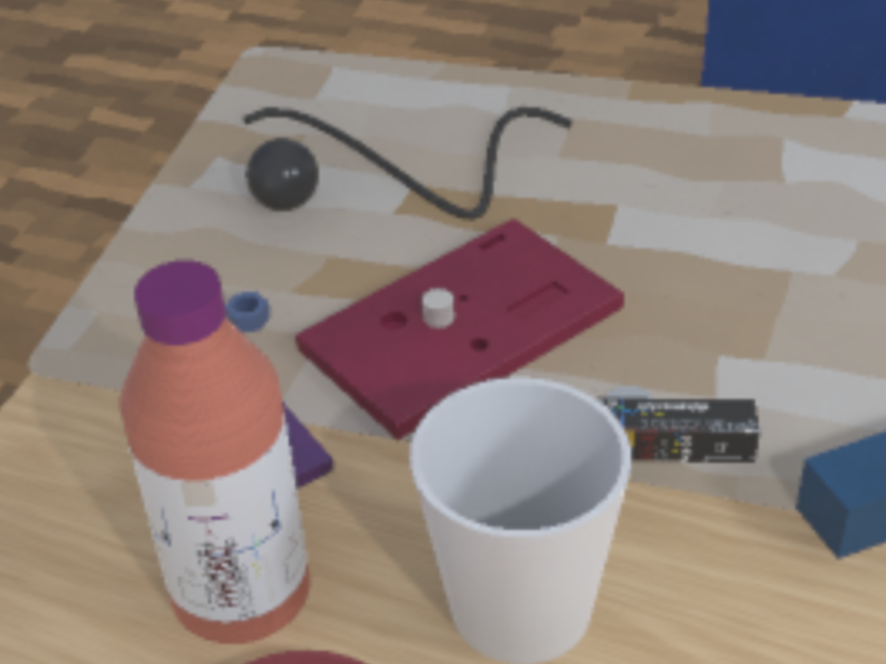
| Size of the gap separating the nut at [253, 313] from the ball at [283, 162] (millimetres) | 66 mm |
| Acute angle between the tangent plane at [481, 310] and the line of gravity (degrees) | 89° |
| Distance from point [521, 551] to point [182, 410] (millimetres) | 126 mm |
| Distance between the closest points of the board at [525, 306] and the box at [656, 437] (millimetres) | 51 mm |
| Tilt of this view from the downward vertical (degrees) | 48° |
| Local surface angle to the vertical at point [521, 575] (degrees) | 8° |
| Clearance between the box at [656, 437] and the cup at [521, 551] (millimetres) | 55 mm |
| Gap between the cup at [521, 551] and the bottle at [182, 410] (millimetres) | 47 mm |
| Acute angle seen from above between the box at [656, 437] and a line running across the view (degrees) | 3° |
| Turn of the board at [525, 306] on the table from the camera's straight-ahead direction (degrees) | 53° |
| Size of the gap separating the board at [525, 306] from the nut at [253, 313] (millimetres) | 24 mm |
